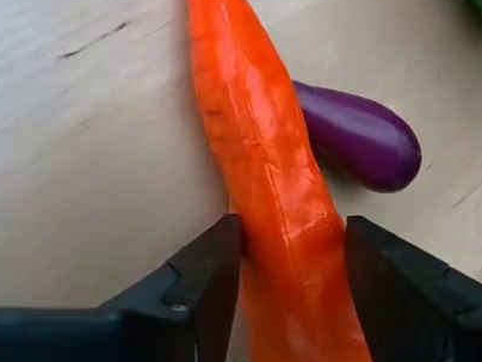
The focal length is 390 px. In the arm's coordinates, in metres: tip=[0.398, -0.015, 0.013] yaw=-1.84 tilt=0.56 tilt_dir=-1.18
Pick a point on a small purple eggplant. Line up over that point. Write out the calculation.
Small purple eggplant: pixel (362, 135)
Spot straight below the gripper: (281, 231)
Error right in the image ~ 0.035 m
Error up in the image ~ 0.028 m
Image right, in the arm's axes = (cos(yaw), sin(yaw)) = (cos(-1.84), sin(-1.84)) = (-0.266, -0.964)
Image up, in the arm's axes = (-sin(yaw), cos(yaw)) = (0.964, -0.266)
Move = error right * image right + error up * image up = 0.035 * (-0.266, -0.964) + 0.028 * (0.964, -0.266) = (0.018, -0.041) m
Target = tip + move = (0.398, -0.015) + (0.018, -0.041) = (0.416, -0.056) m
Length of the move = sqrt(0.018**2 + (-0.041)**2) = 0.045 m
Already lined up (within 0.02 m)? 0.045 >= 0.02, so no
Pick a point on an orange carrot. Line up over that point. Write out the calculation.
Orange carrot: pixel (266, 149)
Spot straight below the gripper: (281, 231)
Error right in the image ~ -0.005 m
Error up in the image ~ 0.023 m
Image right, in the arm's axes = (cos(yaw), sin(yaw)) = (cos(-1.84), sin(-1.84)) = (-0.266, -0.964)
Image up, in the arm's axes = (-sin(yaw), cos(yaw)) = (0.964, -0.266)
Move = error right * image right + error up * image up = -0.005 * (-0.266, -0.964) + 0.023 * (0.964, -0.266) = (0.024, -0.001) m
Target = tip + move = (0.398, -0.015) + (0.024, -0.001) = (0.422, -0.016) m
Length of the move = sqrt(0.024**2 + (-0.001)**2) = 0.024 m
Already lined up (within 0.02 m)? 0.024 >= 0.02, so no
